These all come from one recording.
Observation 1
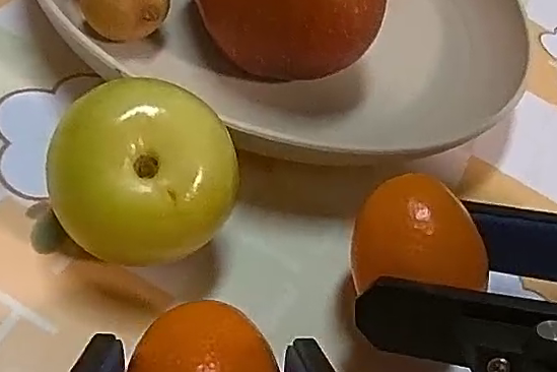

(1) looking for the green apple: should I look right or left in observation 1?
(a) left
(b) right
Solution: (a) left
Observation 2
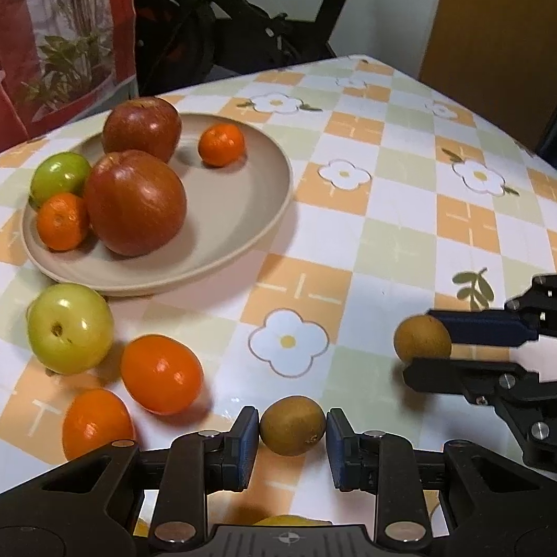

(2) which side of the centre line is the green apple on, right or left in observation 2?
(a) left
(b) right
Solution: (a) left
